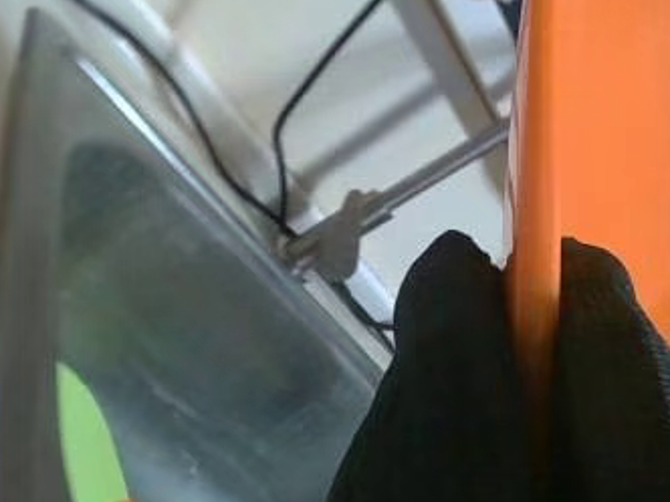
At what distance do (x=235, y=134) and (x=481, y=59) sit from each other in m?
0.191

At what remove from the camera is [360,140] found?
25.95 inches

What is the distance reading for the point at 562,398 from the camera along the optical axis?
0.234ft

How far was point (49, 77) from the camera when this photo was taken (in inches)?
16.07

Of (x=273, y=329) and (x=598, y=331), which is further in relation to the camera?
(x=273, y=329)

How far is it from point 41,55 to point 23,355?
0.662 feet

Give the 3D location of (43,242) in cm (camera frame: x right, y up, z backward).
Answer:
(-10.6, 0.3, -31.6)

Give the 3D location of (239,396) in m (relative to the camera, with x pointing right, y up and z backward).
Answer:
(-0.070, -0.110, -0.636)

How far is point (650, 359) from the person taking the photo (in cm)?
6.9

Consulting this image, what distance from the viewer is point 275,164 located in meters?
0.634

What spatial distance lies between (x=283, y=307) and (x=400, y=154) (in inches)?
6.69

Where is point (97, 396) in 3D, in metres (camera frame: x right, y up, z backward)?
(-0.159, -0.099, -0.585)

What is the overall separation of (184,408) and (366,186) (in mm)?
226

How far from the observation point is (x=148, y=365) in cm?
59.0

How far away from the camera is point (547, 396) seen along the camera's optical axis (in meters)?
0.074

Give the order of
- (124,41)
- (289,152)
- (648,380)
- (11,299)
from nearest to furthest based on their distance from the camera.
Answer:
1. (648,380)
2. (11,299)
3. (124,41)
4. (289,152)

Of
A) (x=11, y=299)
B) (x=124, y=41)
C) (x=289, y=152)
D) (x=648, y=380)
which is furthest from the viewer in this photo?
(x=289, y=152)

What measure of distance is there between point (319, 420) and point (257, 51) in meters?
0.294

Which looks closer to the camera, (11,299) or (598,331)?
(598,331)

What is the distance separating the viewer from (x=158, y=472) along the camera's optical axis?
62.0 centimetres

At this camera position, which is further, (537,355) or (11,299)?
(11,299)

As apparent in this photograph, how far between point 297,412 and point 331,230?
162 millimetres

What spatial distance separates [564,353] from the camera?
0.074 meters
